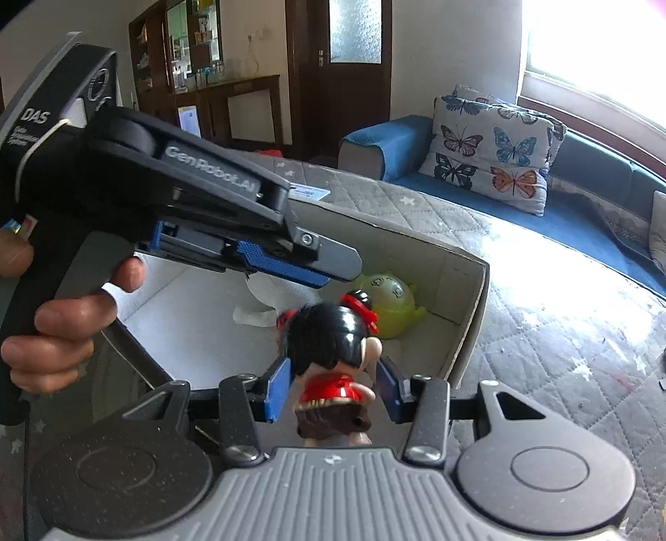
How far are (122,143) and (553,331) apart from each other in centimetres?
34.0

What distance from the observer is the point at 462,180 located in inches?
48.73

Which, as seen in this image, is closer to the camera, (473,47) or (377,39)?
(473,47)

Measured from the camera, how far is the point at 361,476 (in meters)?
0.049

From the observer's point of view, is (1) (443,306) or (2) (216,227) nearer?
(2) (216,227)

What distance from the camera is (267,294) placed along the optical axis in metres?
0.239

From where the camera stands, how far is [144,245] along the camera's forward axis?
12.7cm

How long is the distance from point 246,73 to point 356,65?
3.276 ft

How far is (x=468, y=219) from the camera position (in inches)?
15.51

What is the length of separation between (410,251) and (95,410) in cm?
29.6

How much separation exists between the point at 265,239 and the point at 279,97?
2542mm

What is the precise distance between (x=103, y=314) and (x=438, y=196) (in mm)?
1242

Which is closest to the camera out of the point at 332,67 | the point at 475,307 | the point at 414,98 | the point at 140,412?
the point at 140,412

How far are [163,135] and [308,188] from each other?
15.67 inches

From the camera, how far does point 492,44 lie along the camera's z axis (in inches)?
43.75

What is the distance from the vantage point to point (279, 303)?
0.769 feet

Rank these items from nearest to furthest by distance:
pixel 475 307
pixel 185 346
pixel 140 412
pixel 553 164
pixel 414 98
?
pixel 140 412 → pixel 475 307 → pixel 185 346 → pixel 553 164 → pixel 414 98

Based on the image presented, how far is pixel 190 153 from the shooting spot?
0.284ft

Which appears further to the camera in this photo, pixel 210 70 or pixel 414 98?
pixel 210 70

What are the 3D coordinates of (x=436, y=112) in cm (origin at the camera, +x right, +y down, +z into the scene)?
(51.7, -86.9, 129.5)

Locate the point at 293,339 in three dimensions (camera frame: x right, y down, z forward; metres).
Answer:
(-0.017, 0.022, 0.134)

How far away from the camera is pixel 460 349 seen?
6.26 inches

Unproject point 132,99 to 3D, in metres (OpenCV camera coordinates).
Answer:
(-2.867, -2.728, 3.145)
